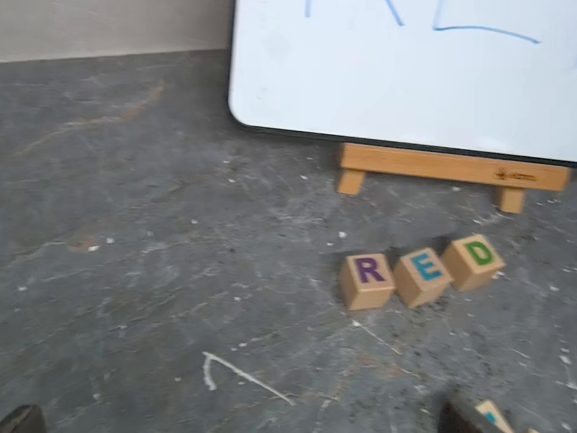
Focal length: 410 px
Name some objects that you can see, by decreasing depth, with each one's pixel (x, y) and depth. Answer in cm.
wooden stand: [512, 179]; 35.4 cm
wooden letter block: [471, 262]; 32.0 cm
wooden letter block: [420, 277]; 30.8 cm
wooden letter block: [367, 281]; 30.4 cm

